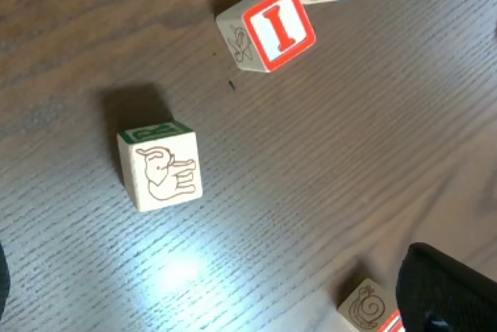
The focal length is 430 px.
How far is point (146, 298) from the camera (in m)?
0.220
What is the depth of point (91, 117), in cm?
19.6
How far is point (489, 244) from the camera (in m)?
0.317
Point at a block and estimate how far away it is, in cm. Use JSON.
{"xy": [159, 152], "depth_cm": 17.9}
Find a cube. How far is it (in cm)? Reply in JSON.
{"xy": [264, 25], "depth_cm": 18.8}
